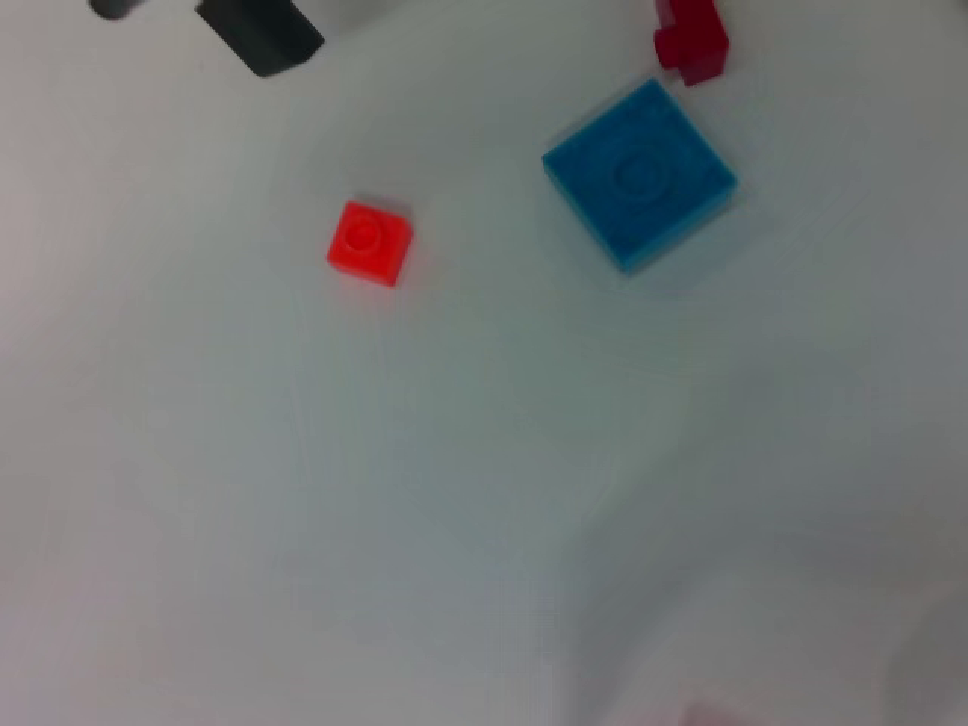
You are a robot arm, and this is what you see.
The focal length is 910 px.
Which is the smaller object in reality, the blue block at (640, 174) or the red block at (371, 241)?
red block
left or right: which way does the blue block at (640, 174) go to reach the red block at (371, 241)?
left
